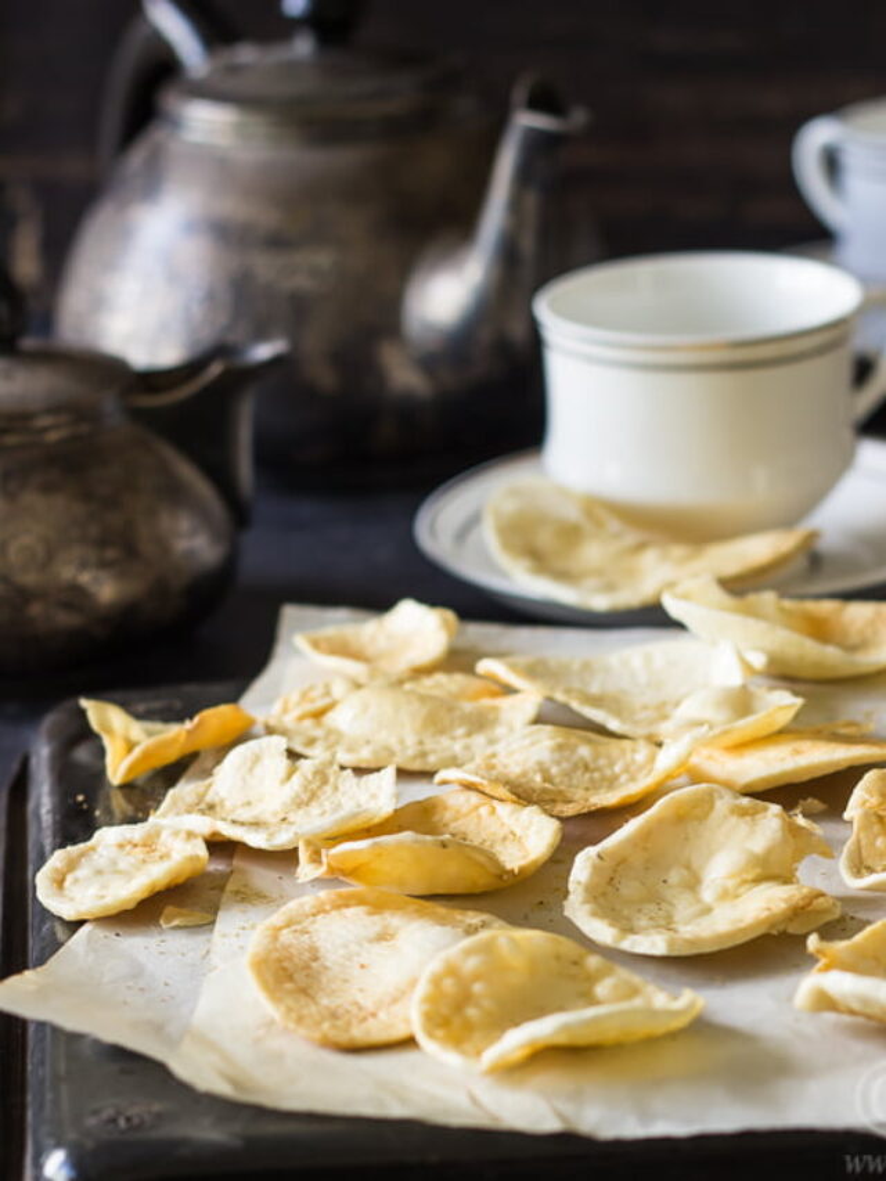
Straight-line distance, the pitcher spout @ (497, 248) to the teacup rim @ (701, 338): 4.0 inches.
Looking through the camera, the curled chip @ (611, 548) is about 27.3 inches away.
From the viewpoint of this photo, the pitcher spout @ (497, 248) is 30.0 inches away.
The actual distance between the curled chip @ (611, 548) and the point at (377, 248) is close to 5.0 inches.
